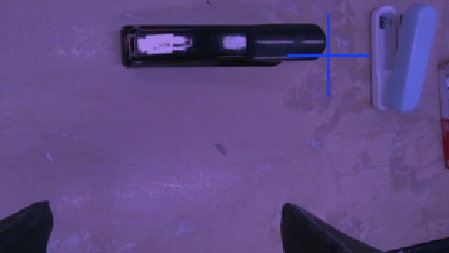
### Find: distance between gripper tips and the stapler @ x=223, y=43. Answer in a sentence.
That's about 0.168m.

